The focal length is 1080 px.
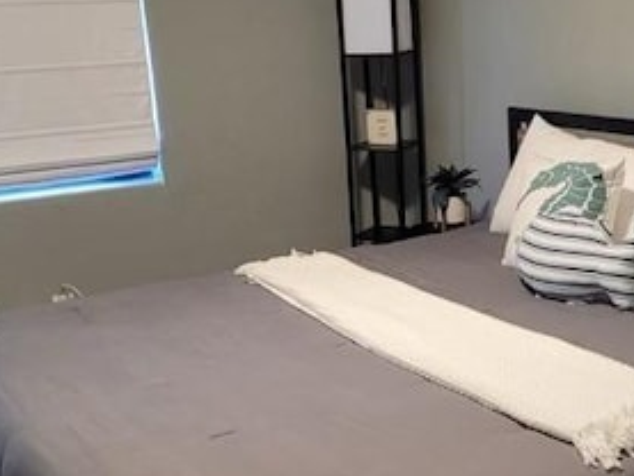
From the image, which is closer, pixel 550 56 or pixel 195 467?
pixel 195 467

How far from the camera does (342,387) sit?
7.52 feet

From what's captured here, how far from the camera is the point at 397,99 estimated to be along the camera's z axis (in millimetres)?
4475

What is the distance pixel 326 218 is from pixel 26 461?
283cm

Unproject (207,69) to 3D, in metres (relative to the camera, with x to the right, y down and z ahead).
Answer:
(-0.44, -0.67, 4.48)

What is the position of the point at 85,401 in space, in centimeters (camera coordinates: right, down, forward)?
(-49, 35, 233)

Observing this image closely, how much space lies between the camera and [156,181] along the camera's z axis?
14.6 feet

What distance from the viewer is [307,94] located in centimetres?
470

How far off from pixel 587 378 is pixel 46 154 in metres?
2.70

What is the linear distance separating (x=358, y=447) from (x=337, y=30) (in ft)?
9.88

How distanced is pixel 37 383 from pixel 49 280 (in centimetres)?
191

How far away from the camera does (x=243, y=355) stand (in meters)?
2.56

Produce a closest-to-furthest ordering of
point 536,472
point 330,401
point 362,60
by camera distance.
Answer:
point 536,472
point 330,401
point 362,60

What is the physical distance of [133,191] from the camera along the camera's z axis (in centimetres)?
442

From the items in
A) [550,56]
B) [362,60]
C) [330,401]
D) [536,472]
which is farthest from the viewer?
[362,60]

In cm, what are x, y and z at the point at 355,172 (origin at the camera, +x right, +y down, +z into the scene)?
(18, -29, 481)

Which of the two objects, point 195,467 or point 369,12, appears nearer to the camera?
point 195,467

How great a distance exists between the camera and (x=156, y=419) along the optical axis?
220 centimetres

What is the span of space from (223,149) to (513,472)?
294cm

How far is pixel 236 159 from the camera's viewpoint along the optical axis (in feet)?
15.0

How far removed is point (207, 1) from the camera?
4444mm

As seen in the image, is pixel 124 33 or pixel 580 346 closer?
pixel 580 346

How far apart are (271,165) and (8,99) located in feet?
3.55
